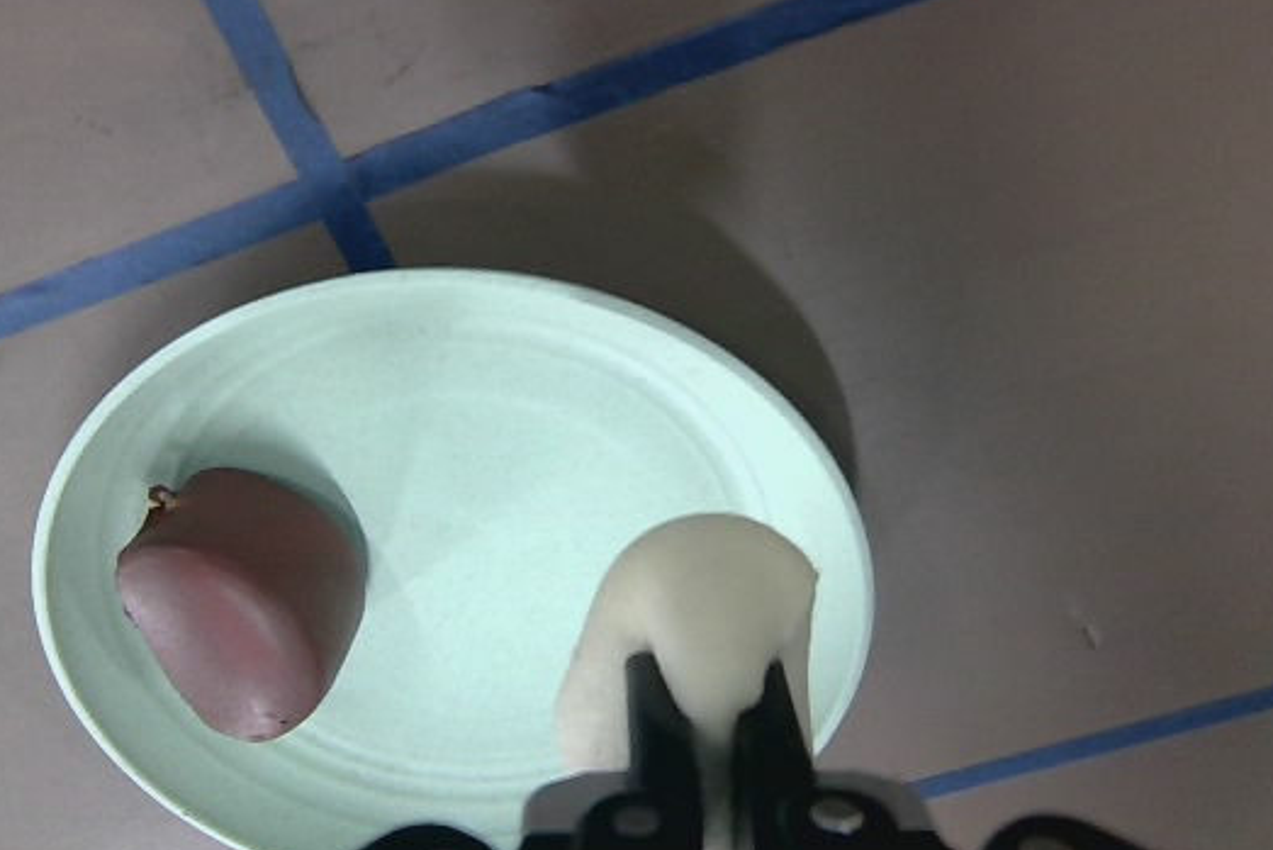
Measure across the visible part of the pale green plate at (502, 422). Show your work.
Real span ≈ 18.9 cm
Opposite edges: (60, 686), (809, 430)
Span in the image = √((809 − 60)² + (686 − 430)²) = 792 px
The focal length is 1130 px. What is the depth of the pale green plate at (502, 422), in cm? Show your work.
Depth = focal length × real span ÷ span in the image = 1130 × 18.9 ÷ 792 = 27.0 cm
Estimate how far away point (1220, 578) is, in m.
0.30
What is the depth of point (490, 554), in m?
0.28
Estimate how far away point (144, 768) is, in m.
0.29
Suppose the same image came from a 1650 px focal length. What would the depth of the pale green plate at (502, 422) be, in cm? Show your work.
Depth = focal length × real span ÷ span in the image = 1650 × 18.9 ÷ 792 = 39.4 cm
